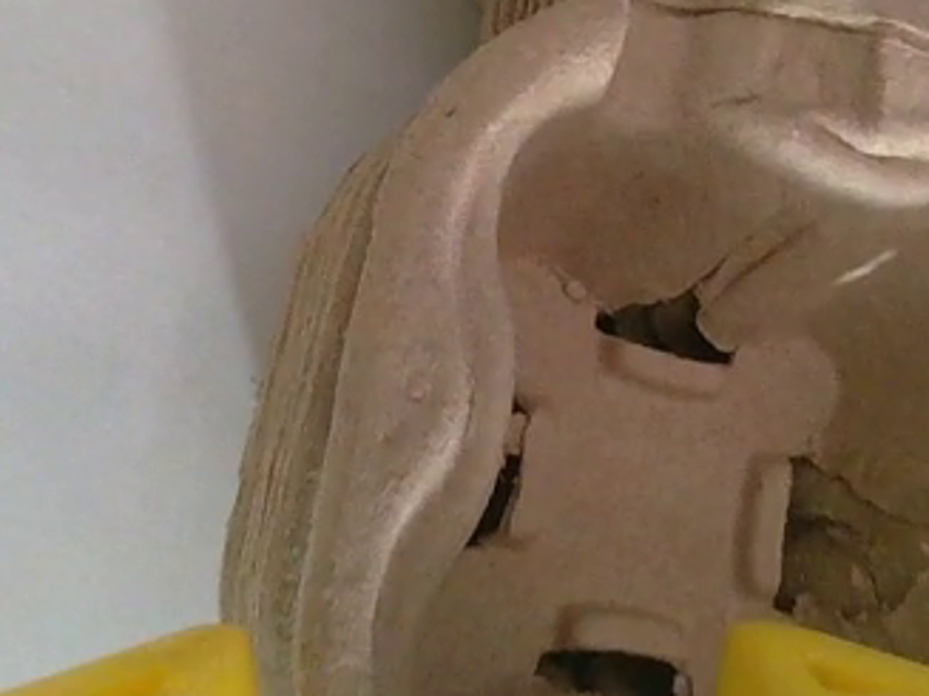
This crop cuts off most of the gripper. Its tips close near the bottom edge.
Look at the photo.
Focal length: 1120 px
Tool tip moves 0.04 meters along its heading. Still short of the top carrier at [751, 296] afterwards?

Yep

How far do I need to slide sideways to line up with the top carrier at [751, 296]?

3.8 centimeters to the right

